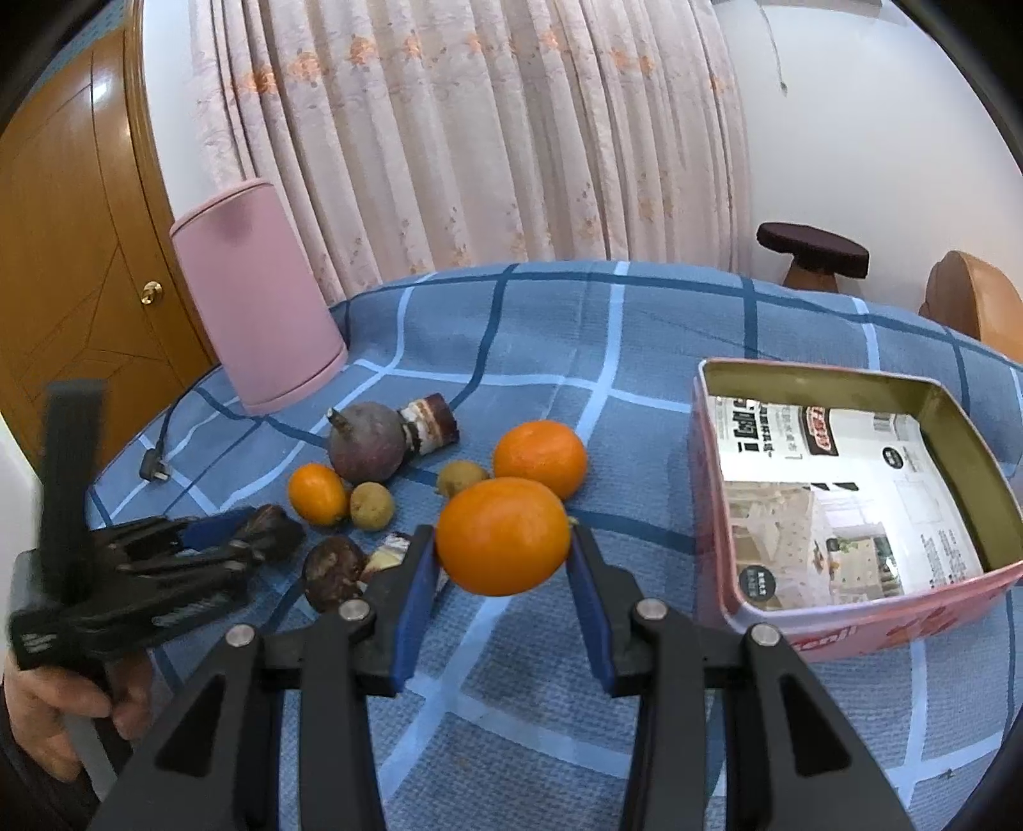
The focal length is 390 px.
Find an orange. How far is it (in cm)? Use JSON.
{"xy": [502, 537], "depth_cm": 10.3}
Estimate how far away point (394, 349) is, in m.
0.381
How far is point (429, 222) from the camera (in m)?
0.984
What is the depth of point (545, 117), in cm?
96.0
